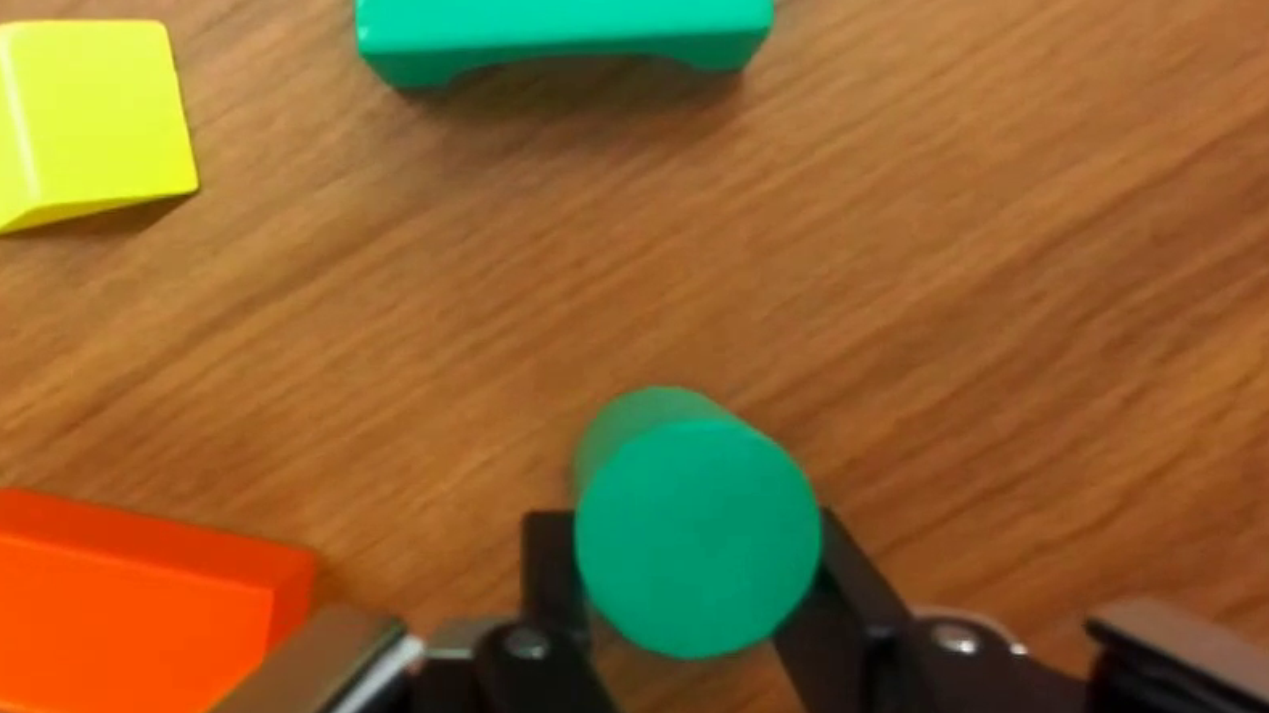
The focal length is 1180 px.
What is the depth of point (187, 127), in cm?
20.2
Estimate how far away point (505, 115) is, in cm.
19.6
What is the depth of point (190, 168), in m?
0.20
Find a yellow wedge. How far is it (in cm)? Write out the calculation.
Position in the image: (74, 121)
Edge pixels: (48, 20), (88, 214)
Size in pixels = √((88 − 48)² + (214 − 20)²) = 198 px
True size ≈ 3.1 cm
Distance from the camera = focal length × true size / size in pixels = 1180 × 3.1 / 198 = 18.5 cm
